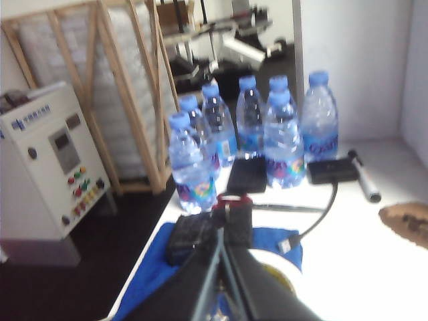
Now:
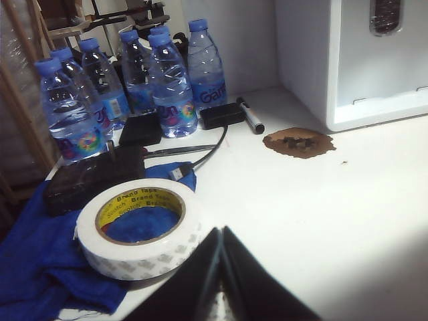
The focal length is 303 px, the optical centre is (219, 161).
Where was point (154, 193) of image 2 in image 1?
[262, 268]
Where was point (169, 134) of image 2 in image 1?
[274, 184]
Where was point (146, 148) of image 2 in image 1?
[251, 197]
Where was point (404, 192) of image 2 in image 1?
out of view
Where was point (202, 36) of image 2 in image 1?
[321, 89]
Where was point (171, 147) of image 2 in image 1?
[277, 201]
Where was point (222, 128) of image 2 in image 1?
[330, 185]
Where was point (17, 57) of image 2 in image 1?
[137, 68]
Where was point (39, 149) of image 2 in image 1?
[146, 150]
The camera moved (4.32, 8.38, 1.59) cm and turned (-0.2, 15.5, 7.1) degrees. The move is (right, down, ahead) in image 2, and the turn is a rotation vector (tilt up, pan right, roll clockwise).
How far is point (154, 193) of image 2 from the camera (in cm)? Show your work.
In image 1: (262, 268)
Lens distortion: small
Without the rotation = (262, 268) rotated by (0.2, -15.5, -7.1) degrees = (193, 265)
Disparity in y = 265 - 193 = 72 px
Pixels from centre = 265 - 161 = 104 px
Depth = (focal length · move down - pixels from centre · move ahead) / disparity = (303 · 8.38 - 104 · 1.59) / 72 = (2539.14 - 165.36) / 72 = 2373.78 / 72 = 33.0 cm
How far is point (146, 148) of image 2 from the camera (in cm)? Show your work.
In image 1: (251, 197)
Lens distortion: small
Without the rotation = (251, 197) rotated by (0.2, -15.5, -7.1) degrees = (173, 197)
Disparity in y = 197 - 148 = 49 px
Pixels from centre = 197 - 161 = 36 px
Depth = (focal length · move down - pixels from centre · move ahead) / disparity = (303 · 8.38 - 36 · 1.59) / 49 = (2539.14 - 57.24) / 49 = 2481.9 / 49 = 50.7 cm
